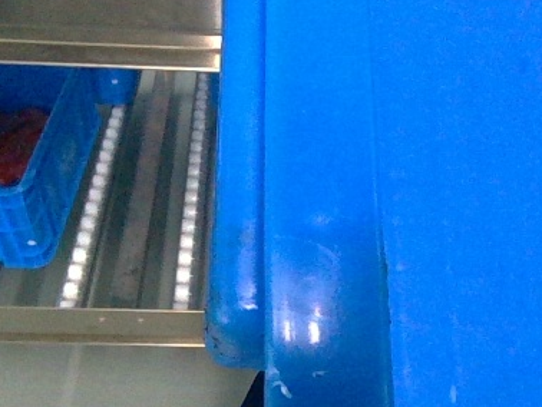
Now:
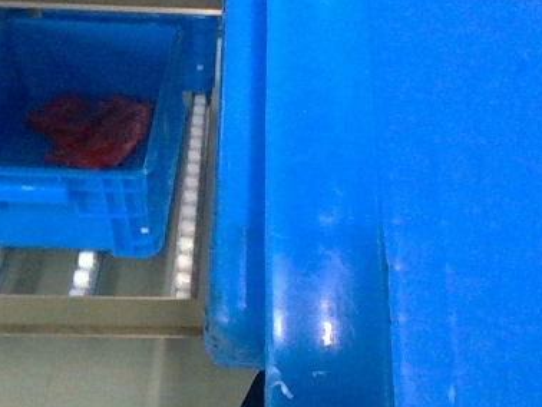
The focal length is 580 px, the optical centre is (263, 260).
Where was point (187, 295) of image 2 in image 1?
[73, 305]
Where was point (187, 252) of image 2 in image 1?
[80, 263]
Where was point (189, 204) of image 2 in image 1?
[89, 216]
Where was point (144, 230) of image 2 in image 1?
[31, 242]
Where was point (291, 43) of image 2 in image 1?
moved
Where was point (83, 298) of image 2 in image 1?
out of view
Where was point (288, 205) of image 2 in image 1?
moved
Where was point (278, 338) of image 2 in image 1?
moved
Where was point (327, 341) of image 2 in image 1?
moved
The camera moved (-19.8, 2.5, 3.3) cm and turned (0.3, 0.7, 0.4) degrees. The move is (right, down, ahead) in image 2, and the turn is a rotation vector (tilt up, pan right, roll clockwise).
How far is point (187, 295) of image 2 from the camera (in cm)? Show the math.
Same point in image 1: (73, 305)
Lens distortion: small
Without the rotation = (73, 305) rotated by (-0.3, -0.7, -0.4) degrees = (65, 310)
Shift in x = 65 − 187 = -122 px
Pixels from centre = 65 − 263 = -198 px
Depth = (focal length × move right − pixels from centre × move ahead) / shift = (580 × (-19.8) − (-198) × 3.3) / (-122) = (-11484 − (-653.4)) / (-122) = -10830.6 / (-122) = 88.8 cm
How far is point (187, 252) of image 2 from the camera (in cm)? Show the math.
Same point in image 1: (80, 263)
Lens distortion: small
Without the rotation = (80, 263) rotated by (-0.3, -0.7, -0.4) degrees = (72, 267)
Shift in x = 72 − 187 = -115 px
Pixels from centre = 72 − 263 = -191 px
Depth = (focal length × move right − pixels from centre × move ahead) / shift = (580 × (-19.8) − (-191) × 3.3) / (-115) = (-11484 − (-630.3)) / (-115) = -10853.7 / (-115) = 94.4 cm
